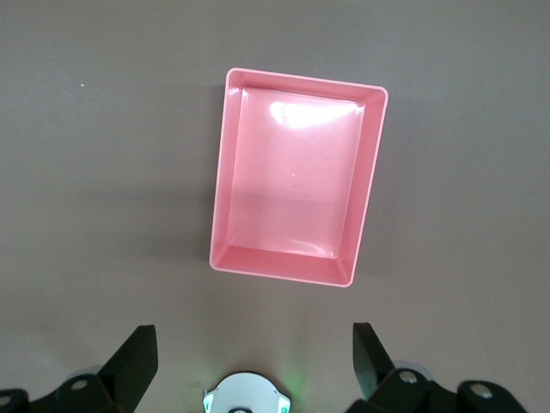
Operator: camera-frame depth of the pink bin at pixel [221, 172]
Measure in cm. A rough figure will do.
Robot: 54 cm
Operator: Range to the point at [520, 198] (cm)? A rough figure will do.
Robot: 61 cm
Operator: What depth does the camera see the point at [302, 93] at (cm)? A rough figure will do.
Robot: 58 cm
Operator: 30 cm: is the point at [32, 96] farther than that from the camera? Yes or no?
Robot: yes
